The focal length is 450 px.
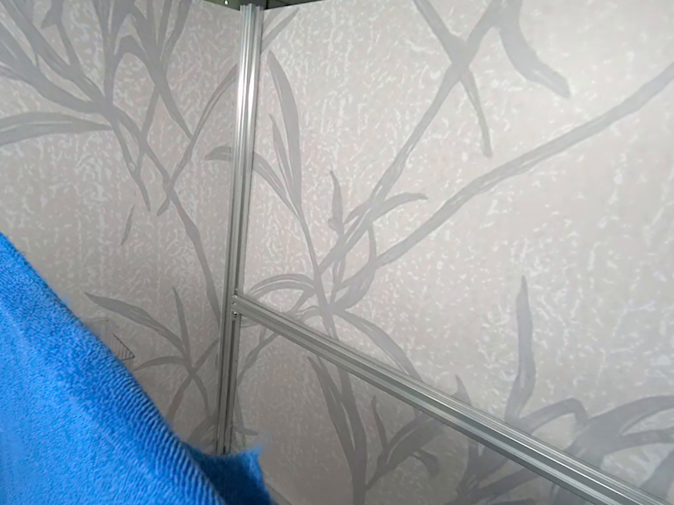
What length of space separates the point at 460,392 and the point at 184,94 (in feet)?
2.232

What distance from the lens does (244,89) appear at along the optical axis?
3.033ft

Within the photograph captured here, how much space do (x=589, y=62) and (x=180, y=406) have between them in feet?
3.008

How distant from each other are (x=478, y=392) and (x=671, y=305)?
0.823ft

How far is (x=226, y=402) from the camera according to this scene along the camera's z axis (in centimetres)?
106.8

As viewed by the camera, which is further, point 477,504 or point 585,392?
point 477,504

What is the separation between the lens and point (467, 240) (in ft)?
2.329

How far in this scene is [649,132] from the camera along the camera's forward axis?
22.99 inches

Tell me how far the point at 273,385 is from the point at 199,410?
8.22 inches

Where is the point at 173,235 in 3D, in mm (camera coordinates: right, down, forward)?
(-332, -32, 870)

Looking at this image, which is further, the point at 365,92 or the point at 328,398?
the point at 328,398

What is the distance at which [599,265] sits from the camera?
0.621m

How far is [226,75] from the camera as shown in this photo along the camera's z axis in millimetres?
896

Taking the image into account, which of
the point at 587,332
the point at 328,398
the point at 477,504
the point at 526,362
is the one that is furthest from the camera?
the point at 328,398

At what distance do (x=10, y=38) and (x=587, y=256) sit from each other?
814mm

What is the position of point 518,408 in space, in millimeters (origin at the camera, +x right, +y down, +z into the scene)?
(249, 212, 687)

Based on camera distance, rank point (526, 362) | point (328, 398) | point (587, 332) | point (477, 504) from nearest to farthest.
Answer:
point (587, 332) < point (526, 362) < point (477, 504) < point (328, 398)

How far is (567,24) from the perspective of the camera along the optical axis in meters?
0.620

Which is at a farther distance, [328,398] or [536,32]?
[328,398]

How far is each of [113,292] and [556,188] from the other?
28.30 inches

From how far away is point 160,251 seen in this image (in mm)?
853

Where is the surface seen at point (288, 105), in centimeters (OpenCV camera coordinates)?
(-10.1, -25.9, 88.8)

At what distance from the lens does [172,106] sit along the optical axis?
32.08 inches
